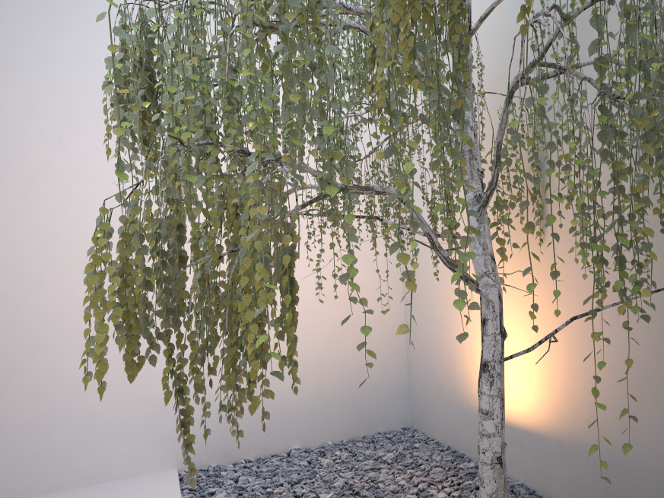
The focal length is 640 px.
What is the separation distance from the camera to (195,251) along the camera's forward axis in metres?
1.70

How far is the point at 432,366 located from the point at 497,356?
6.59 ft

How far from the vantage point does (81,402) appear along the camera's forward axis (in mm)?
4143

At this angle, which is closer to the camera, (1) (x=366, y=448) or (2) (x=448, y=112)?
(2) (x=448, y=112)

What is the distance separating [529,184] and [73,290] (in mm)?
2675

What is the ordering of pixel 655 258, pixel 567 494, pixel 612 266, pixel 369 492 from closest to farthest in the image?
pixel 655 258
pixel 612 266
pixel 567 494
pixel 369 492

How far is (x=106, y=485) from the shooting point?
13.4 feet

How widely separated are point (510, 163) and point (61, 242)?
10.9 ft

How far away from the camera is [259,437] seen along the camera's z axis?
4.34 metres

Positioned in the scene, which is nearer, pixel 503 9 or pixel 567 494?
pixel 567 494

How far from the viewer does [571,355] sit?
2569mm

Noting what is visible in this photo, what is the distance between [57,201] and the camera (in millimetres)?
4189

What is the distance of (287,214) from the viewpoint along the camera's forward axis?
5.79 ft

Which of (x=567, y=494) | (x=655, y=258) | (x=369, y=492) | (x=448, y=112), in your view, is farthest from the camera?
(x=369, y=492)

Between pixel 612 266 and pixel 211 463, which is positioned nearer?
pixel 612 266

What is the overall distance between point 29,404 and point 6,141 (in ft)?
4.72

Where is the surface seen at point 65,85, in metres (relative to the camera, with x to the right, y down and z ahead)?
(-1.44, -0.91, 4.24)

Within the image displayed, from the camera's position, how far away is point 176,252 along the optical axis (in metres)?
1.46

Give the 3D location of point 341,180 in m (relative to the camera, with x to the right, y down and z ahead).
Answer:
(0.03, -0.18, 1.76)

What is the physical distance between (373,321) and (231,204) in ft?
8.96

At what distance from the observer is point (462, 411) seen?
3.69m

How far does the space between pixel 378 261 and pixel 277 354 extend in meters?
3.27

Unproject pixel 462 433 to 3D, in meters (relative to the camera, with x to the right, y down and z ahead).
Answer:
(0.76, 1.10, 3.71)
